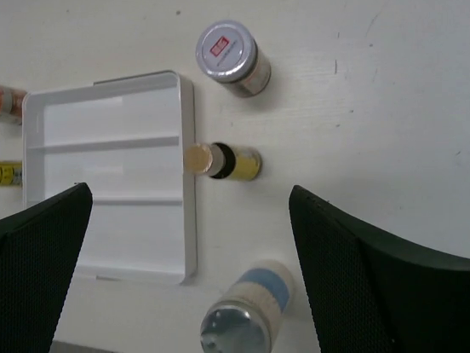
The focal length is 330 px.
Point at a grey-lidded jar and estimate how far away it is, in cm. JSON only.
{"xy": [231, 58], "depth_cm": 33.5}
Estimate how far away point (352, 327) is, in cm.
8.6
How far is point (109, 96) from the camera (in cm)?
49.6
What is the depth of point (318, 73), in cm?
39.3
